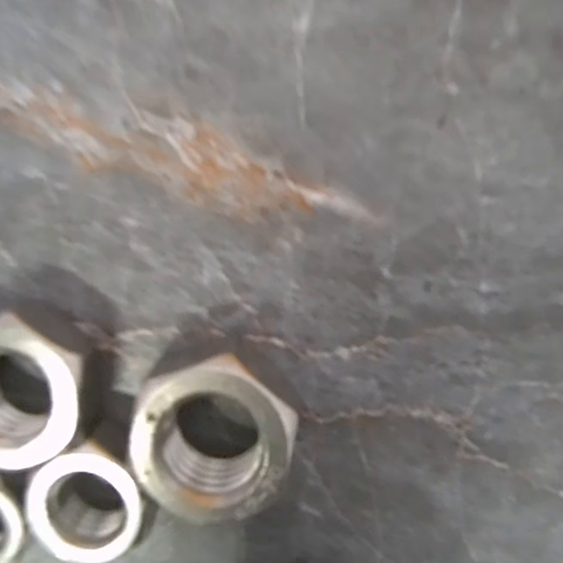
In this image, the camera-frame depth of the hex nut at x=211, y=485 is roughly 9.4 cm.
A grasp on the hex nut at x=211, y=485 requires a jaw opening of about 2.6 cm.
